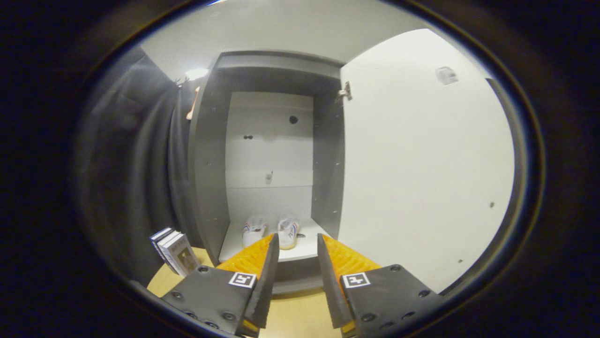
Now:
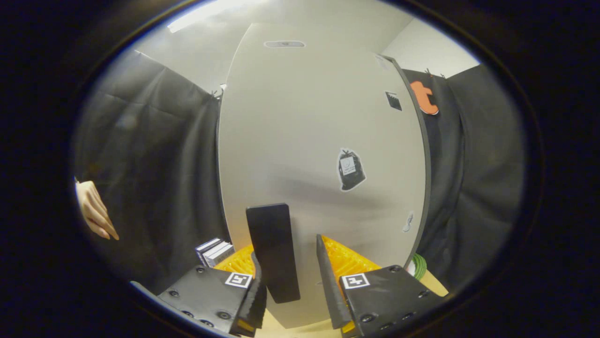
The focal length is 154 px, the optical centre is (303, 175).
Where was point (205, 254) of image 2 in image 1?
[159, 243]
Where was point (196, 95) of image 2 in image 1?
[160, 82]
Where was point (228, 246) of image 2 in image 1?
[180, 235]
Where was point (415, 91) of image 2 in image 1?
hidden
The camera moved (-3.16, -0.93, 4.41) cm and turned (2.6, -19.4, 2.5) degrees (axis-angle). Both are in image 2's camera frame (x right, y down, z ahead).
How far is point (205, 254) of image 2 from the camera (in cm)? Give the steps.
In image 1: (159, 243)
Lens distortion: too large to triangulate
Depth by eye ~ 41.6 cm
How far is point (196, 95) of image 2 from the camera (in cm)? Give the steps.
In image 1: (160, 82)
Lens distortion: too large to triangulate
Depth by eye ~ 69.8 cm
